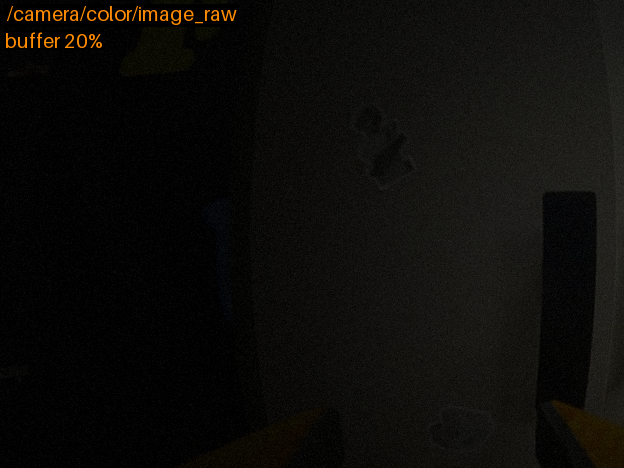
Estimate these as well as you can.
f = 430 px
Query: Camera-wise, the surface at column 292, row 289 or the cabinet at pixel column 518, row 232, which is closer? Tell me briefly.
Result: The cabinet at pixel column 518, row 232 is nearer.
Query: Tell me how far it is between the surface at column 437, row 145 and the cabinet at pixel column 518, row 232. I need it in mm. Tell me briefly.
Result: Best guess: 77 mm.
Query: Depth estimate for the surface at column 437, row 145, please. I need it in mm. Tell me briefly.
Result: About 239 mm from the camera.
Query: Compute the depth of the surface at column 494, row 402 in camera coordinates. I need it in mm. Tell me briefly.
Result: 222 mm from the camera.
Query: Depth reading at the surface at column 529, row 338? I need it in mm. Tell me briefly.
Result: About 211 mm.
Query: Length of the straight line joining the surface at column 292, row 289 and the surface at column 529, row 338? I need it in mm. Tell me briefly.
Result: approx 162 mm
